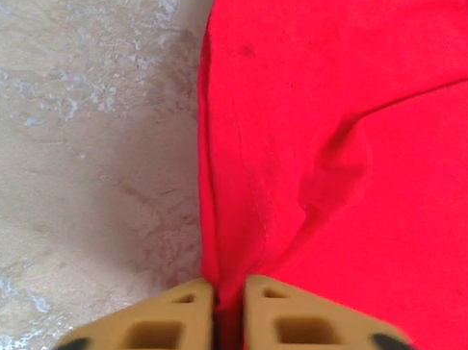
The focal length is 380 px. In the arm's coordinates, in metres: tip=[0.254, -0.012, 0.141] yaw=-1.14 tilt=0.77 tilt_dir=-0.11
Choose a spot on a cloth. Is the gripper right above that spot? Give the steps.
Cloth: at (352, 149)
Spot straight below the gripper: (121, 256)
Gap right in the image: about 0.153 m
Gap up in the image: about 0.070 m
Image right, in the arm's axes = (cos(yaw), sin(yaw)) = (cos(-1.14), sin(-1.14)) = (0.418, -0.909)
Image up, in the arm's axes = (-sin(yaw), cos(yaw)) = (0.909, 0.418)
Move = gap right * image right + gap up * image up = 0.153 * (0.418, -0.909) + 0.070 * (0.909, 0.418) = (0.128, -0.110) m
Target = tip + move = (0.254, -0.012) + (0.128, -0.110) = (0.382, -0.122) m
Distance to move = sqrt(0.128^2 + (-0.110)^2) = 0.169 m
Lined up (within 0.02 m)? 0.169 >= 0.02, so no
